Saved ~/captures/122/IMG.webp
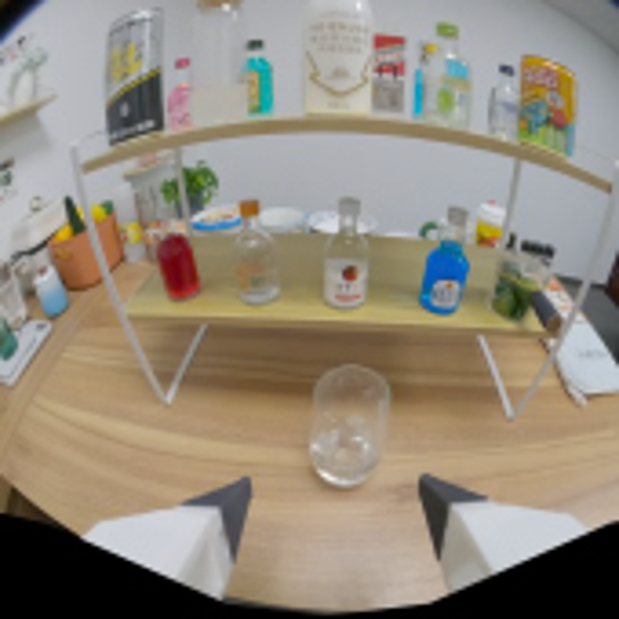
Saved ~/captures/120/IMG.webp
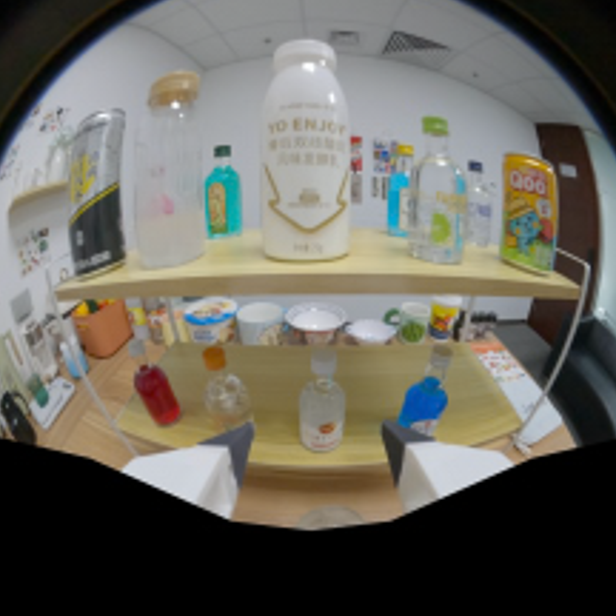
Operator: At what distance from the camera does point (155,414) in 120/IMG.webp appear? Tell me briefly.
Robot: Its depth is about 0.20 meters.
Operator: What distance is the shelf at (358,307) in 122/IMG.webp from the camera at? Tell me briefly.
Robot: Looks like 0.29 meters.
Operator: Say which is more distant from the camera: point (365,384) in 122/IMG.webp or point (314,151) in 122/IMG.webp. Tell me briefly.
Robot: It's point (314,151) in 122/IMG.webp.
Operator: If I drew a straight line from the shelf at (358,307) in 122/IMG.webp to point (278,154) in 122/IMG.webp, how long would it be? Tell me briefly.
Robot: Close to 1.86 meters.
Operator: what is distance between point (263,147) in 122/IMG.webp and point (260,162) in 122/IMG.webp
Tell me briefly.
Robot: They're about 0.10 meters apart.
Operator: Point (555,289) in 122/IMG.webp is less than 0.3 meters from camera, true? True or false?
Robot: false
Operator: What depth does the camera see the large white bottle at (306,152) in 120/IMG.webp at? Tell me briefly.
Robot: Around 0.10 meters.
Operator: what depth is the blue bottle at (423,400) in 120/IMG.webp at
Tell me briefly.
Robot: It's 0.18 meters away.
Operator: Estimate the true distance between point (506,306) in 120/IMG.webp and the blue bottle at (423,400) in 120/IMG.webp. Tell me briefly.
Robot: About 2.73 meters apart.
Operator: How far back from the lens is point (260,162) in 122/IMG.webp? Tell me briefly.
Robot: The depth is 1.89 meters.
